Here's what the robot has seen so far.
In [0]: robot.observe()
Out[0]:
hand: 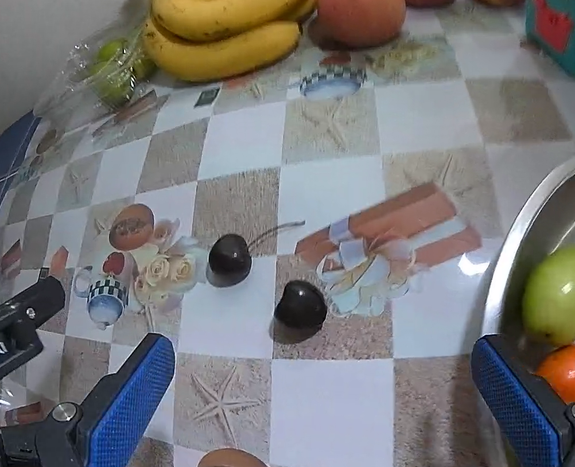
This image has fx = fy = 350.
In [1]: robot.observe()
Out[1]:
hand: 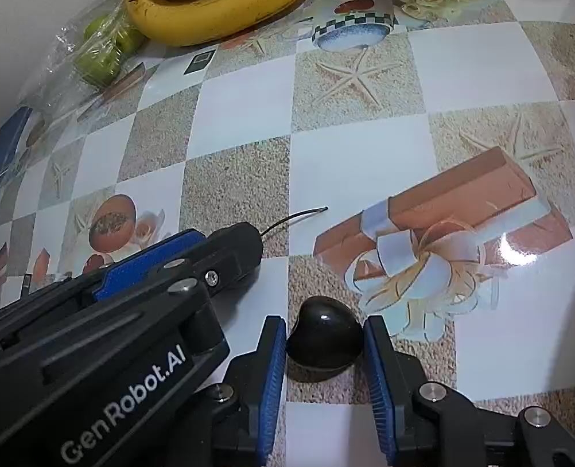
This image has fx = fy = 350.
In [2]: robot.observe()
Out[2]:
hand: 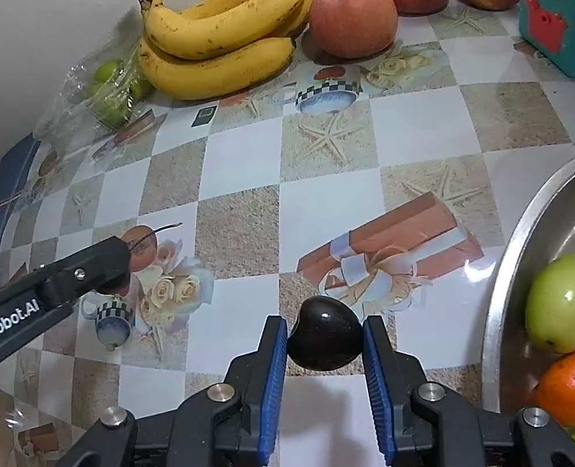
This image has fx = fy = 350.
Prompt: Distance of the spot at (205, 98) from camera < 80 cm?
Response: yes

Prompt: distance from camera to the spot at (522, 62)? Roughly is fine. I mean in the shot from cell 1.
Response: Maybe 13 cm.

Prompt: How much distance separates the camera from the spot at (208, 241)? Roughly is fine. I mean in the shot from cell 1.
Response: Roughly 12 cm.

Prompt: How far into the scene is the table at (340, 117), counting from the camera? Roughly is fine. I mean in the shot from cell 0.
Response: I'd estimate 24 cm.

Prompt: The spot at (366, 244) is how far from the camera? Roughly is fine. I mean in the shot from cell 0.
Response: That's 20 cm.

